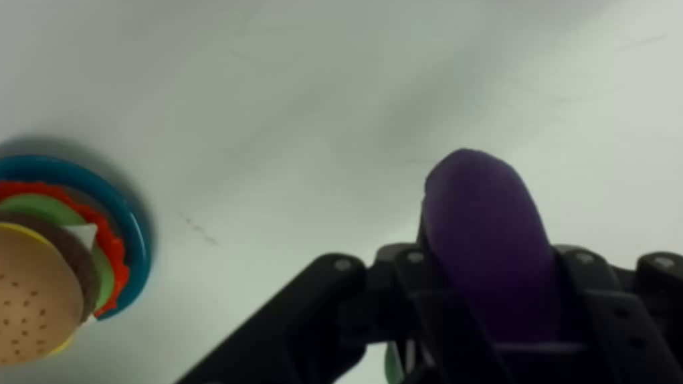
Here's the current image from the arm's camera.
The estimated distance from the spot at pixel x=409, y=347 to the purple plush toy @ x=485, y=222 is 39 millimeters.
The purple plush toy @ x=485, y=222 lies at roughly 132 millimeters from the camera.
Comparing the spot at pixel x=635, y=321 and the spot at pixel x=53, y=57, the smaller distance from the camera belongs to the spot at pixel x=635, y=321.
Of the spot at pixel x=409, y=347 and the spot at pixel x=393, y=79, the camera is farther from the spot at pixel x=393, y=79.
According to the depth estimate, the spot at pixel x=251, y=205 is 264 millimeters from the camera.
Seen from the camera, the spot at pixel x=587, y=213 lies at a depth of 256 millimeters.
